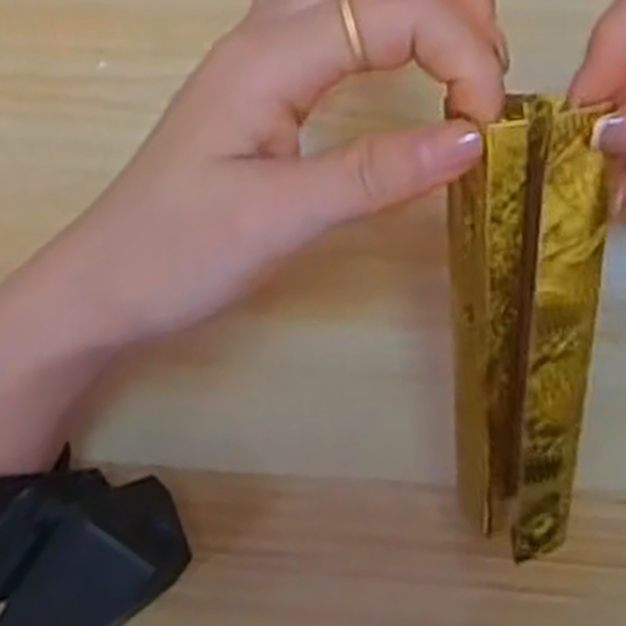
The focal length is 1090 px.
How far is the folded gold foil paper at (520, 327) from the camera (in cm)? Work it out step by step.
Opposite edges: (529, 93), (529, 559)
True size ≈ 11.8 cm
Size in the image = 559 - 93 = 466 px
Distance = focal length · true size / size in the image = 1090 · 11.8 / 466 = 27.6 cm
